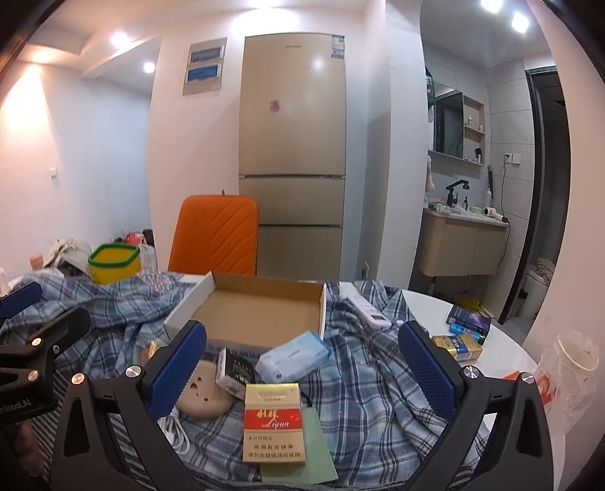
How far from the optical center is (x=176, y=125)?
1362 mm

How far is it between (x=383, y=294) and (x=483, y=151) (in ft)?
6.281

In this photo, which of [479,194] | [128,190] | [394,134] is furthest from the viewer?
[128,190]

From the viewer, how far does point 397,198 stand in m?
1.165

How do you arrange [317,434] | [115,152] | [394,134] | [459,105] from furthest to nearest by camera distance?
[115,152] > [459,105] > [394,134] > [317,434]

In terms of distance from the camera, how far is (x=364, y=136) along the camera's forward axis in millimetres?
1458

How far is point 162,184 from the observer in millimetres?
1520

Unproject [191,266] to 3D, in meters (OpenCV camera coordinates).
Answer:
(-0.393, 0.043, 0.761)

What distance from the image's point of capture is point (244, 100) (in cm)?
91.4

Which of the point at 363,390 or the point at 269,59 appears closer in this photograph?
the point at 363,390

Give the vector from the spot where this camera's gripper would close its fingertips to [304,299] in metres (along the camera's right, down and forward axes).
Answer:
(0.003, 0.051, 0.323)

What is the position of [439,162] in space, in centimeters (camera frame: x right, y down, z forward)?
(105.9, -71.4, 147.1)

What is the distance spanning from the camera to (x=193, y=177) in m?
1.516

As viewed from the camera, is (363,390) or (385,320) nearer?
(363,390)

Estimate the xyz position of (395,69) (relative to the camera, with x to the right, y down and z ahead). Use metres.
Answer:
(0.515, -1.029, 0.902)

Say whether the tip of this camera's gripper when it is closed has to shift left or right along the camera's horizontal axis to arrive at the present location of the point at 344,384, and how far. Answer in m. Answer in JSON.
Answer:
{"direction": "right", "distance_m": 0.051}

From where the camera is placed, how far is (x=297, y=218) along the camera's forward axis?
3.694 ft

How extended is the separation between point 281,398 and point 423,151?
132.5 cm

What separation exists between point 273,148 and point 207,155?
0.751 meters

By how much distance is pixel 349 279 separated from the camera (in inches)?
71.84

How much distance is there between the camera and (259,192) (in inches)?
42.47

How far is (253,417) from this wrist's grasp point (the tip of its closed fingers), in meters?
0.137

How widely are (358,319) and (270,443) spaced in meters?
0.253

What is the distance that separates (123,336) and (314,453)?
1.120 feet

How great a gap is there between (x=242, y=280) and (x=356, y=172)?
1.359 m

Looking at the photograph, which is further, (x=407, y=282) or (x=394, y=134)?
(x=407, y=282)

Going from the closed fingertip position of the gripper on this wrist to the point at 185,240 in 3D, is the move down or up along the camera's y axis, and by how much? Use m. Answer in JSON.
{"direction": "up", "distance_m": 0.089}
